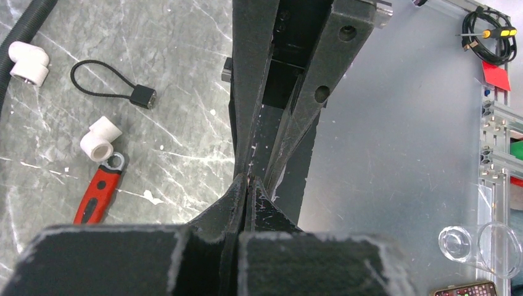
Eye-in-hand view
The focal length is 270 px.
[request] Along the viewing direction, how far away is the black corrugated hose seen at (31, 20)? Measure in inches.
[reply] Around 16.8 in.
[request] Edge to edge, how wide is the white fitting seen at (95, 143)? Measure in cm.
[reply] Approximately 5.6 cm.
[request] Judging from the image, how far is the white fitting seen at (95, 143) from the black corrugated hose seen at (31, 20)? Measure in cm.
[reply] Close to 24.2 cm.
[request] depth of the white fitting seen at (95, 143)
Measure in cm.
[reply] Maybe 38.5 cm.
